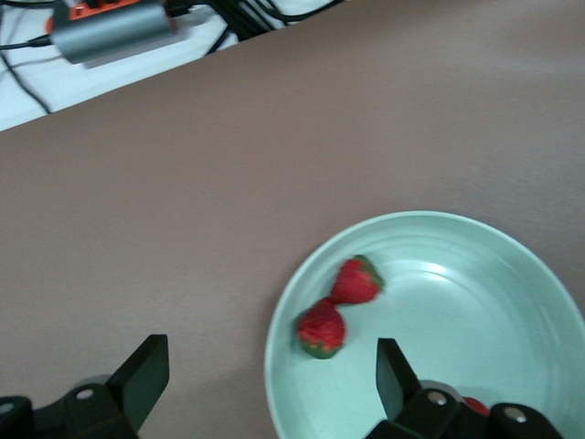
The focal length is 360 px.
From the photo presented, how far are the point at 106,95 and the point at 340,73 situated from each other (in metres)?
0.195

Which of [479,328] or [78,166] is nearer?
[479,328]

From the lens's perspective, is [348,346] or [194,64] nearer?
[348,346]

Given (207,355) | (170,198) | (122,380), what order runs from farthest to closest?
(170,198)
(207,355)
(122,380)

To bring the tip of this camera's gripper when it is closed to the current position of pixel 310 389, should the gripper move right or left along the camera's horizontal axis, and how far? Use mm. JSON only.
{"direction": "right", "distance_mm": 20}

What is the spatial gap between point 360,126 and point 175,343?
213mm

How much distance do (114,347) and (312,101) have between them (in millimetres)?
238

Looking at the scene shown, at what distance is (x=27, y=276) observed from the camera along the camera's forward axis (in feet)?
0.900

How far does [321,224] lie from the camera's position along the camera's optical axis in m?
0.262

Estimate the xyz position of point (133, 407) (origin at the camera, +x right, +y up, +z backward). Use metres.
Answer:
(-0.054, -0.062, -0.118)

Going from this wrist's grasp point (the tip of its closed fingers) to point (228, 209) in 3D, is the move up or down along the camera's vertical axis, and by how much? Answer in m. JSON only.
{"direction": "up", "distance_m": 0.073}

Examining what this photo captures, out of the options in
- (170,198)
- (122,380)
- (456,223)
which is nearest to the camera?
(122,380)

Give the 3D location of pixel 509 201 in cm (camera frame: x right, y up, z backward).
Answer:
(15.4, 1.6, -25.3)

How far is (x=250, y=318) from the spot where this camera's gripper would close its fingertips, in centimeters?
9.5

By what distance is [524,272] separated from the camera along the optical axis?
0.226 metres

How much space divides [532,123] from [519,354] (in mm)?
166

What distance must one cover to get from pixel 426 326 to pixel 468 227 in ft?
0.240

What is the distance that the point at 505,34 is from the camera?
27.4 centimetres

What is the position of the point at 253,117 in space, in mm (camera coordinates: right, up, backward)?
(-33, 84, -280)

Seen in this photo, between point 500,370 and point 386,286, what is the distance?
0.300 feet

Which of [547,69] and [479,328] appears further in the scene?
[547,69]

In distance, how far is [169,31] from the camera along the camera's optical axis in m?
0.300

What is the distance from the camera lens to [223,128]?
0.281 meters

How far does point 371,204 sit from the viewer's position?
261 mm

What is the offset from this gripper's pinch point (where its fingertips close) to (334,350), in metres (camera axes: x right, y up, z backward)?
(0.035, -0.018, -0.058)

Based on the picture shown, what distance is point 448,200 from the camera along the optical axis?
0.843 ft

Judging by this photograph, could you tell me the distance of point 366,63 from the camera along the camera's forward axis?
0.916 ft
